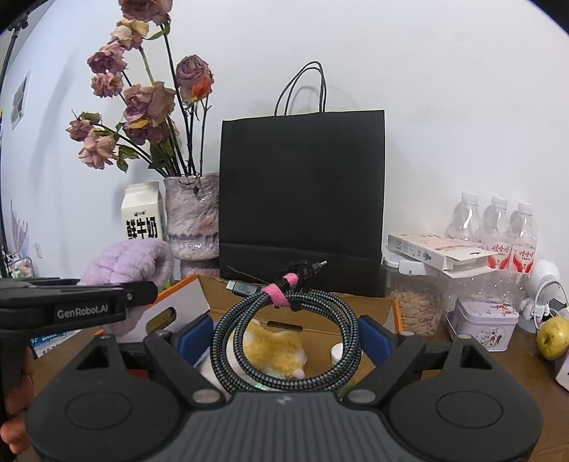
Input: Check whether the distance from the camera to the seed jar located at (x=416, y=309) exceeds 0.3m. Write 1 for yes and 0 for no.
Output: 1
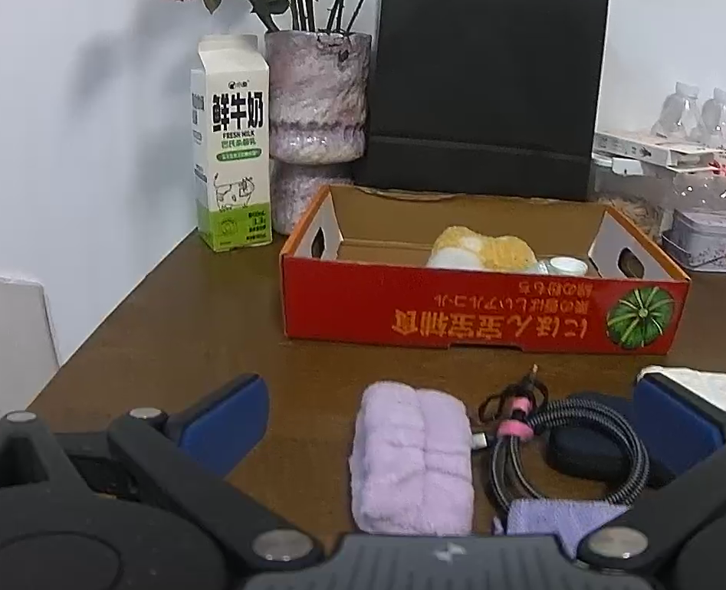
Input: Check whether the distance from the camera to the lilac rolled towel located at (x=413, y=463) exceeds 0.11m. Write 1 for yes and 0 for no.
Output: 1
